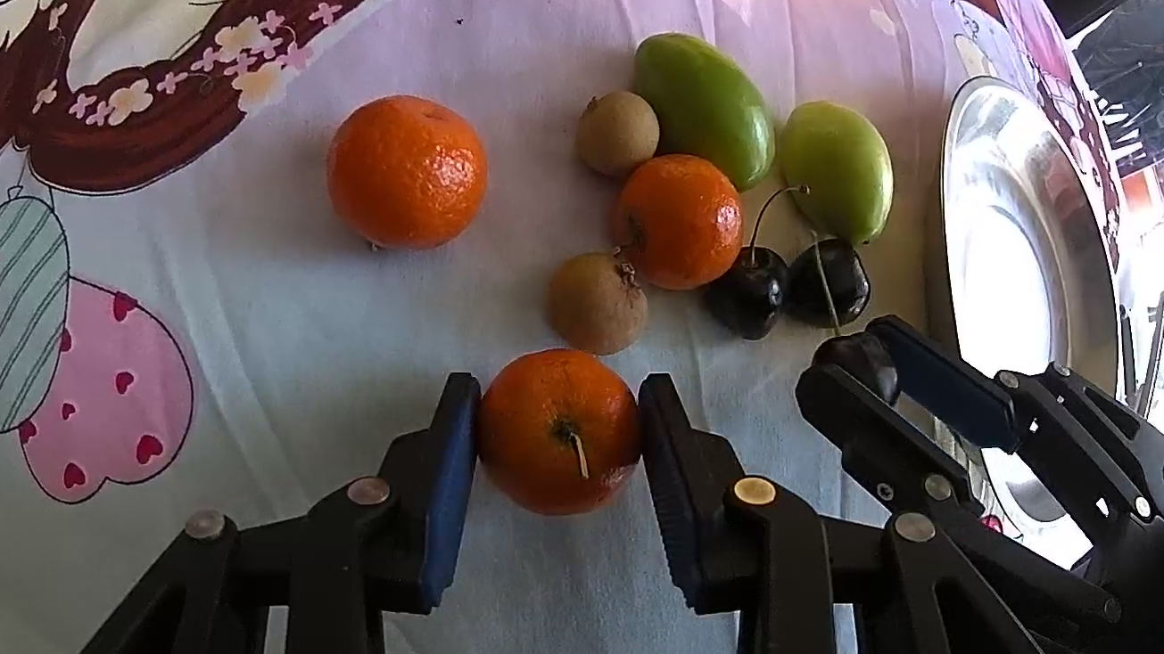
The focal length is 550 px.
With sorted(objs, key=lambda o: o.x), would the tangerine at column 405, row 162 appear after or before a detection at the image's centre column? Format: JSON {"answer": "before"}
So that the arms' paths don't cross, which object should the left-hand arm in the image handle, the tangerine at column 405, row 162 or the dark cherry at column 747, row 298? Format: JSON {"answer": "the tangerine"}
